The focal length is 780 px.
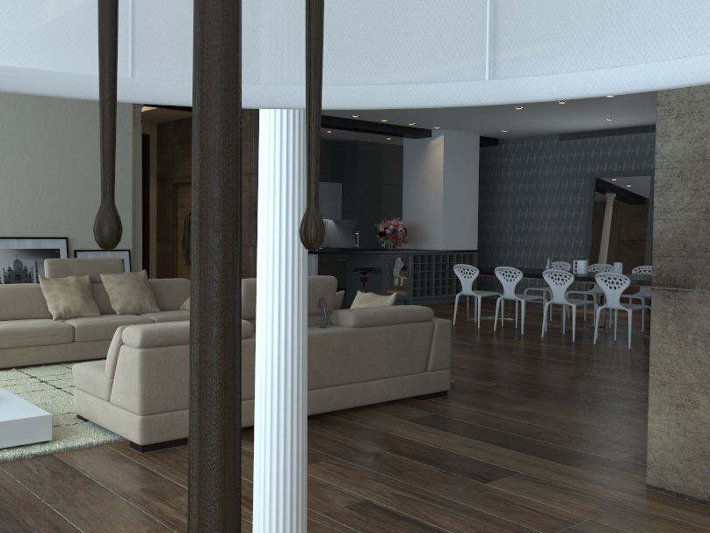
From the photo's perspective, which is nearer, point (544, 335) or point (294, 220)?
point (294, 220)

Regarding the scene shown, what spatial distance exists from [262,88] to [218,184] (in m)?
0.36

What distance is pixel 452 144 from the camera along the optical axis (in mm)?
13475

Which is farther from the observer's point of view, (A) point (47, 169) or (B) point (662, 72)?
(A) point (47, 169)

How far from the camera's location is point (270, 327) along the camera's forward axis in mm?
2598

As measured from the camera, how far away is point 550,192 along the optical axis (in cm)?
1387

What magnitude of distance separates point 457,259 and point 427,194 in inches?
51.2

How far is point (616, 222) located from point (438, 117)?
3.52 meters

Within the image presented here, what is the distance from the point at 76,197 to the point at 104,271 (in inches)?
67.8

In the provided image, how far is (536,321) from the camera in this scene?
11100 mm

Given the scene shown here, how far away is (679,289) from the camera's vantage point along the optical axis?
374 cm

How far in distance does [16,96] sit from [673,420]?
306 inches

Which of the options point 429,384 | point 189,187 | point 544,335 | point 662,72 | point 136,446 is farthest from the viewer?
point 189,187

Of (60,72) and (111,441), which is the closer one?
(60,72)

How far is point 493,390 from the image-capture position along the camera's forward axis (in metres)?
6.26

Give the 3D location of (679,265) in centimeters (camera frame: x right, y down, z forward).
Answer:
(155, -1, 374)

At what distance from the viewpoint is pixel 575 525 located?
3.39 meters

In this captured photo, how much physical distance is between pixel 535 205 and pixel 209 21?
14.3m

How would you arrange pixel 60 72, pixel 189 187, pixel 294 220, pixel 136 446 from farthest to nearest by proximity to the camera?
1. pixel 189 187
2. pixel 136 446
3. pixel 294 220
4. pixel 60 72

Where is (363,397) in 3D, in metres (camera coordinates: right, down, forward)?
(0.06, 0.90, 5.41)

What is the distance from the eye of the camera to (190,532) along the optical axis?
0.26 meters

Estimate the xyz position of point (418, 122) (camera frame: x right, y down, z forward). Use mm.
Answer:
(1021, -2305, 12482)

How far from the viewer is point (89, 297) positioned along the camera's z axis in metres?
7.59
